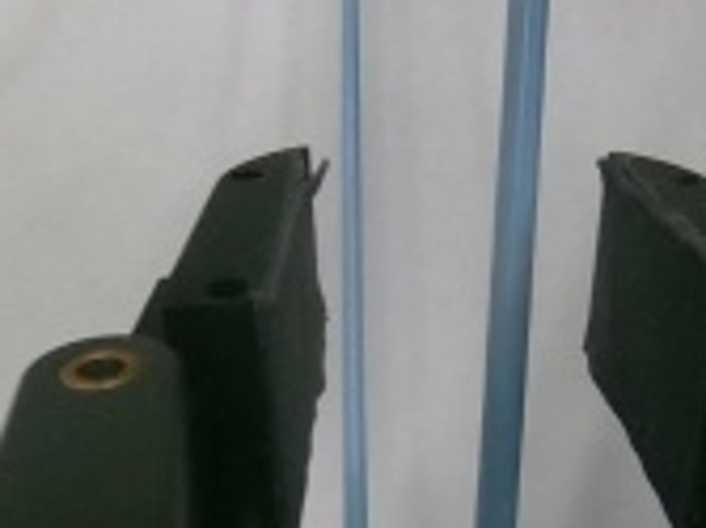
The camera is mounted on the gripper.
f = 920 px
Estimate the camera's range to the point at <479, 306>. Maybe 22.1 centimeters.
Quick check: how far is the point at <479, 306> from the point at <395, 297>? Estimated: 2.1 centimeters.
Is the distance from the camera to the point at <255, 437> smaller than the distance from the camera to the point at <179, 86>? Yes.
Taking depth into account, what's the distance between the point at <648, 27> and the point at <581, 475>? Approximately 13.8 centimeters.
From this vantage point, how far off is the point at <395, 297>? Approximately 21.9 centimeters.
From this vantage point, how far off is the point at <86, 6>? About 24.8 centimeters.
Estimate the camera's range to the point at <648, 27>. 26.7 centimeters or so.
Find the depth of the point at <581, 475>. 20.4 centimeters from the camera.
